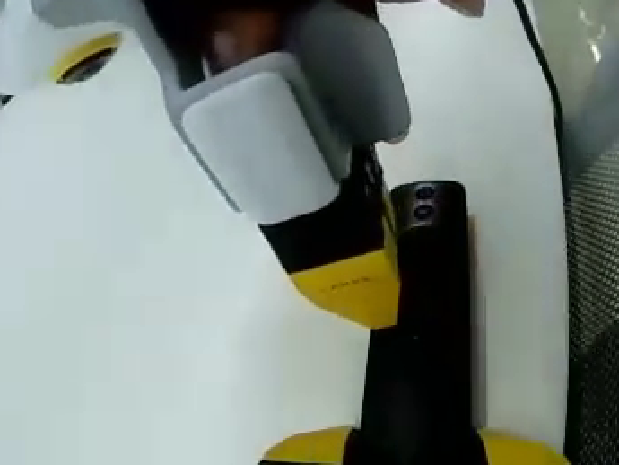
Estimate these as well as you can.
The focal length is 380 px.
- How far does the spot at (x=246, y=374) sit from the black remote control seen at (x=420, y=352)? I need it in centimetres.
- Roughly 8.0 cm.
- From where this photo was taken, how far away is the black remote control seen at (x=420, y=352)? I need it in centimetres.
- Somewhere near 10.6 cm.
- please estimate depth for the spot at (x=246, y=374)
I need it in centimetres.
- Maybe 15.3 cm.
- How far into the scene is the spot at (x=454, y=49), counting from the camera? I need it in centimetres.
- Looks like 28.2 cm.
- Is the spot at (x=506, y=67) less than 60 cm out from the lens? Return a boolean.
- True
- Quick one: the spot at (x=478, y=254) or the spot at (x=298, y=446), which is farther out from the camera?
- the spot at (x=478, y=254)
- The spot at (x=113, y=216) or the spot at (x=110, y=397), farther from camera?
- Farther: the spot at (x=113, y=216)
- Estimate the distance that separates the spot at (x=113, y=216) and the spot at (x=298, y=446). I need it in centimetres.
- Roughly 21.5 cm in a straight line.
